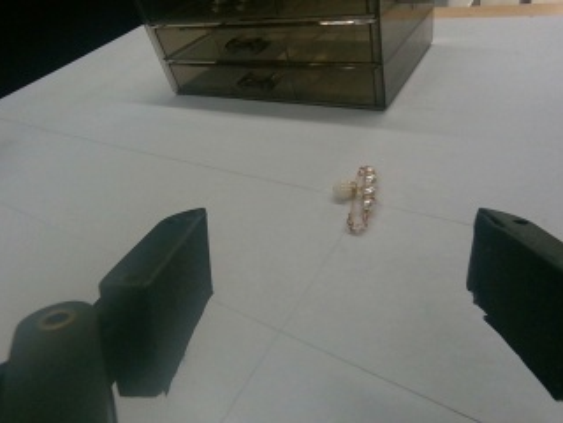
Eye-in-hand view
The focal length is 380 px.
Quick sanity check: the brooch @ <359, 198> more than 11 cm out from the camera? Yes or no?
Yes

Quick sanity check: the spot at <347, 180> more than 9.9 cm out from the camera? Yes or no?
Yes

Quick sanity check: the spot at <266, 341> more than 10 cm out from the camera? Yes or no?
Yes

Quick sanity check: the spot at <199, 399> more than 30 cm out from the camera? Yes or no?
No

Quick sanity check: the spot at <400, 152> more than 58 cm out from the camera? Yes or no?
No

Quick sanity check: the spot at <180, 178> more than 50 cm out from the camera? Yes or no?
No

